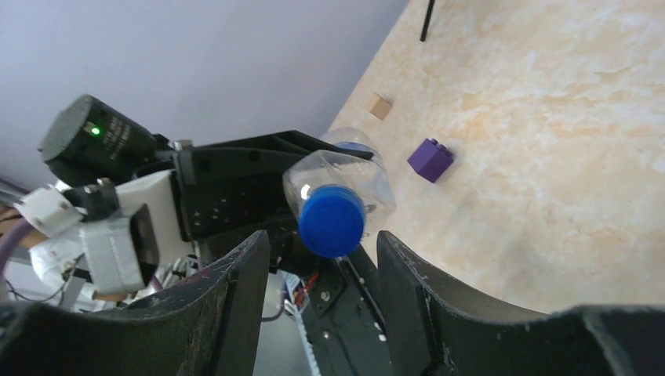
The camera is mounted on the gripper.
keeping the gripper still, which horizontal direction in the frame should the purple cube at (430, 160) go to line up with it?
left
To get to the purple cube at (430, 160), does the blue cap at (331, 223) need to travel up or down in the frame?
up
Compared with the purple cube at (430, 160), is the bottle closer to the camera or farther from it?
closer
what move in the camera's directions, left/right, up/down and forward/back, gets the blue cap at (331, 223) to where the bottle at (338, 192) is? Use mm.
right 3; up 14; forward 3
